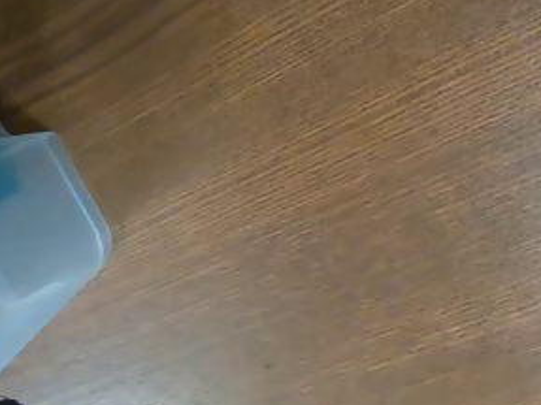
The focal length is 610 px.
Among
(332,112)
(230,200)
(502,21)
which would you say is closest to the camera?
(502,21)

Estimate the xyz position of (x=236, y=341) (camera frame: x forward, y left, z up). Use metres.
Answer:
(0.306, 0.016, -0.069)

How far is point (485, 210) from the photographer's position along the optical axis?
25.2cm

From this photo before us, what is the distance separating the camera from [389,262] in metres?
0.271

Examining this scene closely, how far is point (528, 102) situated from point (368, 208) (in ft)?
0.260

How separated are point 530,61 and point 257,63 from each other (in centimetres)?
11.1

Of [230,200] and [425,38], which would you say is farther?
[230,200]

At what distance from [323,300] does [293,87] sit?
9.9 cm

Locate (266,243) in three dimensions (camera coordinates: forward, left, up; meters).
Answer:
(0.285, 0.001, -0.019)

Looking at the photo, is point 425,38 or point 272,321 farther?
point 272,321

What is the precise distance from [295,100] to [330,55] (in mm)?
24

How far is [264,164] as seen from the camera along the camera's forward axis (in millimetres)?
274

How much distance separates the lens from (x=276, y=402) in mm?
310

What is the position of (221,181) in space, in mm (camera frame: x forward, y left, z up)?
(282, 21, 9)

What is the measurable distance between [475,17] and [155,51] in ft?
0.444

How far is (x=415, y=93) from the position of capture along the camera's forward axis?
246 millimetres

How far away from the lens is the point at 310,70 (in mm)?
255

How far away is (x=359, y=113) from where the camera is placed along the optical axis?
25.5 centimetres

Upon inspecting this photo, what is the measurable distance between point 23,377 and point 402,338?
21.3 cm

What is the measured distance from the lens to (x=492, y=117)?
24.0cm

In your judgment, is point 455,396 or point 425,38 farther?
point 455,396

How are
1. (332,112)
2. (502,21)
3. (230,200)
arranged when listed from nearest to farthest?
(502,21) < (332,112) < (230,200)

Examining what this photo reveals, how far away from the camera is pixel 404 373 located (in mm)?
285
